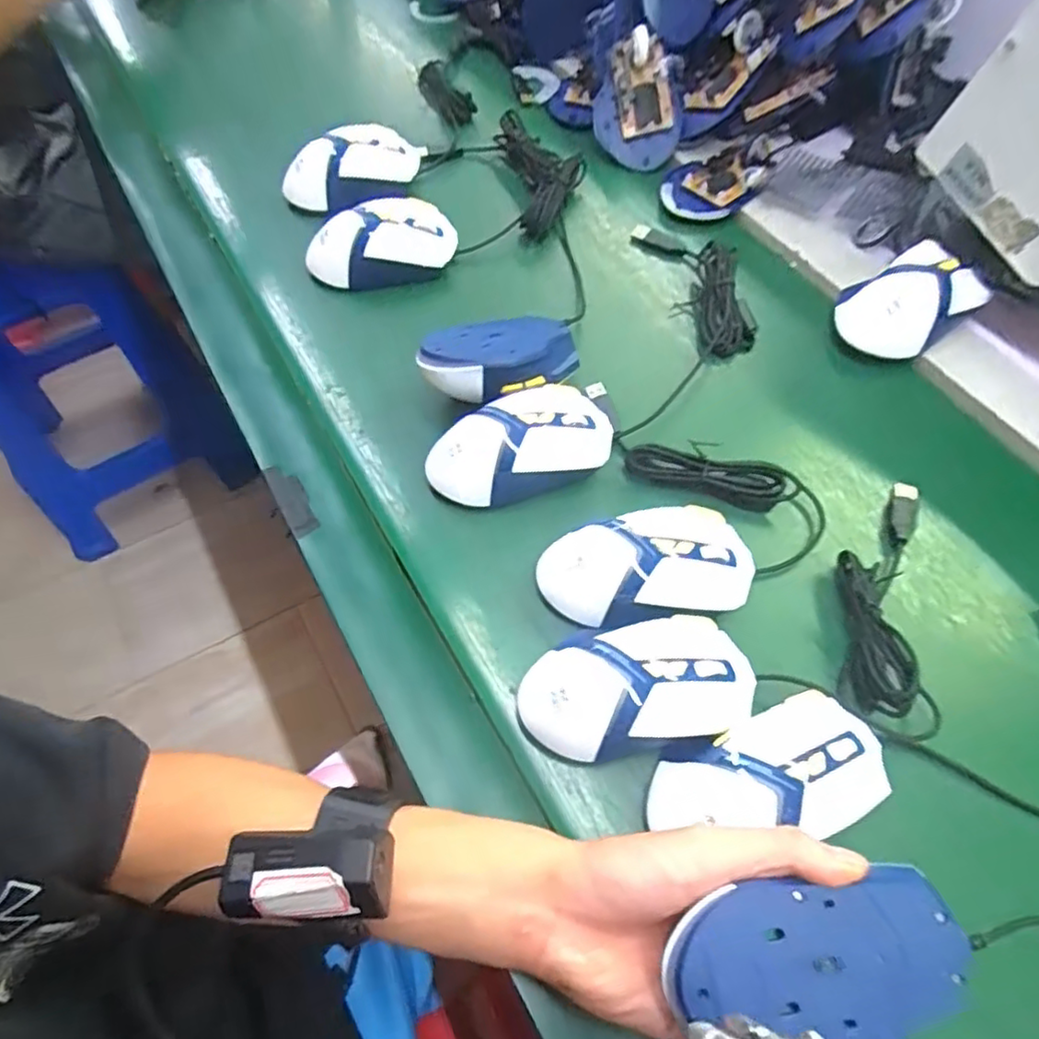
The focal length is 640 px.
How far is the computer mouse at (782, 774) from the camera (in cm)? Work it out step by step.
Edges: (650, 830), (868, 725)
Actual size ≈ 12.3 cm
Size in pixels = sqrt((868 - 650)^2 + (830 - 725)^2) = 242 px
Depth = focal length * actual size / size in pixels = 640 * 12.3 / 242 = 32.5 cm
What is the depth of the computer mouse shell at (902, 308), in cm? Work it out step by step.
Edges: (847, 349), (960, 262)
Actual size ≈ 10.8 cm
Size in pixels = sqrt((960 - 847)^2 + (349 - 262)^2) = 143 px
Depth = focal length * actual size / size in pixels = 640 * 10.8 / 143 = 48.3 cm
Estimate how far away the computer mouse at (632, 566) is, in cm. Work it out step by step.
Edges: (534, 579), (752, 555)
Actual size ≈ 13.1 cm
Size in pixels = sqrt((752 - 534)^2 + (579 - 555)^2) = 219 px
Depth = focal length * actual size / size in pixels = 640 * 13.1 / 219 = 38.3 cm
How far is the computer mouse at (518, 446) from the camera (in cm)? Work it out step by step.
Edges: (425, 479), (607, 415)
Actual size ≈ 12.9 cm
Size in pixels = sqrt((607 - 425)^2 + (479 - 415)^2) = 193 px
Depth = focal length * actual size / size in pixels = 640 * 12.9 / 193 = 42.8 cm
